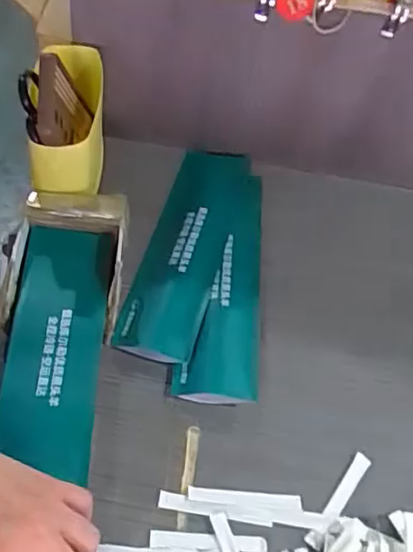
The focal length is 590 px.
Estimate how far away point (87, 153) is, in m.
0.570
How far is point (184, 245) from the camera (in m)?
0.609
